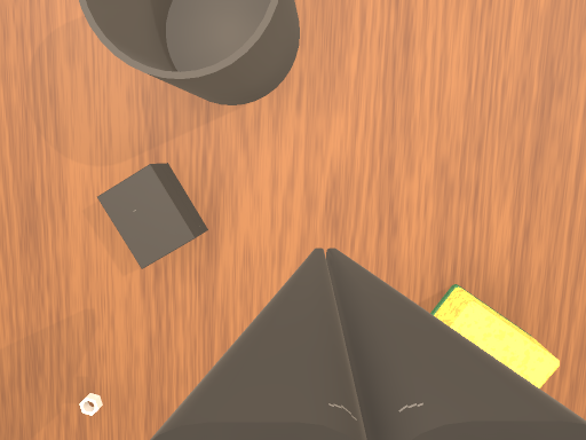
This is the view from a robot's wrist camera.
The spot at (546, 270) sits 11.8 in from the camera.
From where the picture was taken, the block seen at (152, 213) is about 11.1 in away.
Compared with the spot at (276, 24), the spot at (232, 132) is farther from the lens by 4.0 in.
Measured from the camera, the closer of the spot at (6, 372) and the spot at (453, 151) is the spot at (453, 151).
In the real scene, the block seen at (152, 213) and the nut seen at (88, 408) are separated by 6.5 in, point to point.
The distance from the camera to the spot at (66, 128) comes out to 12.2 in.
